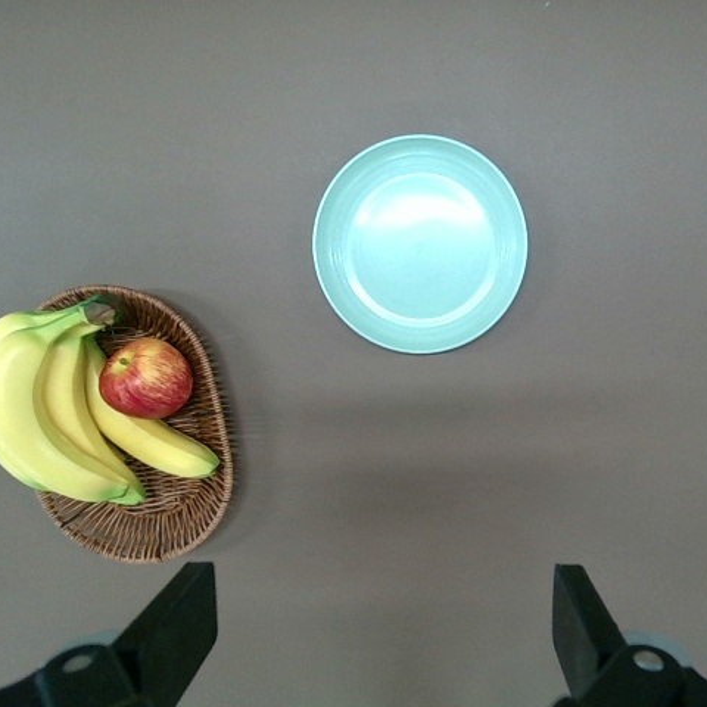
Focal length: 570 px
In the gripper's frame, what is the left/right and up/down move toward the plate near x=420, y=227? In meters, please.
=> The gripper should go 0.007m right and 0.154m up.
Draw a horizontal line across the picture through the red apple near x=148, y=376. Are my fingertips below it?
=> Yes.
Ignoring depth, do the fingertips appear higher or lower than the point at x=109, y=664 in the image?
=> In the image, the fingertips appear higher than the point at x=109, y=664.
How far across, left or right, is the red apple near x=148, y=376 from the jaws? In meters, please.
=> 0.232m left, roughly.
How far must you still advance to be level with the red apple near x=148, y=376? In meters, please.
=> About 0.338m.
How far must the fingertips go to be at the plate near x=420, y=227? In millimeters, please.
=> Something like 420mm.
